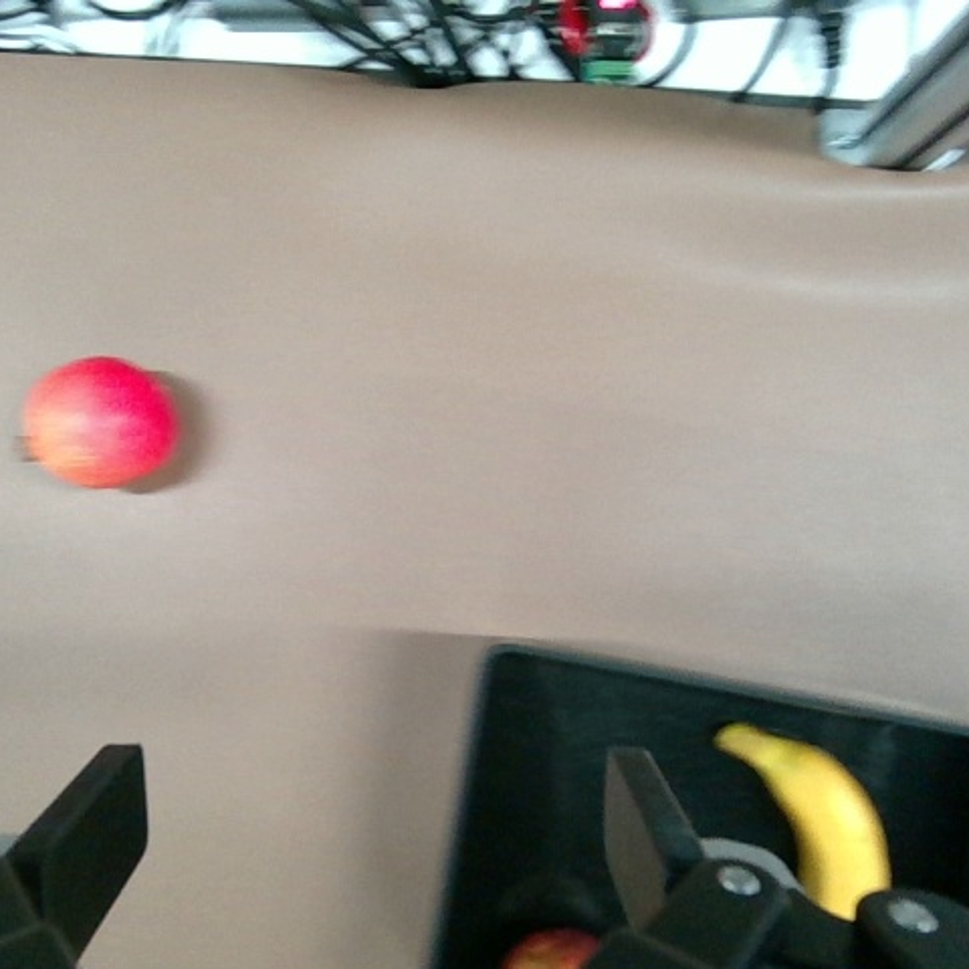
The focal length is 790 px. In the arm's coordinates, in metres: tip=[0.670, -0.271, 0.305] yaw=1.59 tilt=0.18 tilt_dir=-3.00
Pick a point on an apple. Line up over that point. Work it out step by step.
Apple: at (101, 424)
Spot straight below the gripper: (421, 641)
Gap right in the picture ≈ -0.168 m
Gap up in the picture ≈ 0.124 m
Picture right, in the arm's axes = (cos(yaw), sin(yaw)) = (cos(1.59), sin(1.59)) = (-0.019, 1.000)
Picture up, in the arm's axes = (-sin(yaw), cos(yaw)) = (-1.000, -0.019)
Move = gap right × picture right + gap up × picture up = -0.168 × (-0.019, 1.000) + 0.124 × (-1.000, -0.019) = (-0.121, -0.170) m
Goal = tip + move = (0.670, -0.271) + (-0.121, -0.170) = (0.549, -0.441) m
Distance to move = √((-0.121)² + (-0.170)²) = 0.209 m
Lined up to begin with (within 0.02 m)? 0.209 ≥ 0.02, so no
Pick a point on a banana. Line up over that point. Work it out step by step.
Banana: at (828, 808)
Spot straight below the gripper: (421, 641)
Gap right in the picture ≈ 0.220 m
Gap up in the picture ≈ -0.090 m
Picture right, in the arm's axes = (cos(yaw), sin(yaw)) = (cos(1.59), sin(1.59)) = (-0.019, 1.000)
Picture up, in the arm's axes = (-sin(yaw), cos(yaw)) = (-1.000, -0.019)
Move = gap right × picture right + gap up × picture up = 0.220 × (-0.019, 1.000) + (-0.090) × (-1.000, -0.019) = (0.086, 0.222) m
Goal = tip + move = (0.670, -0.271) + (0.086, 0.222) = (0.756, -0.049) m
Distance to move = √(0.086² + 0.222²) = 0.238 m
Lined up to begin with (within 0.02 m)? 0.238 ≥ 0.02, so no
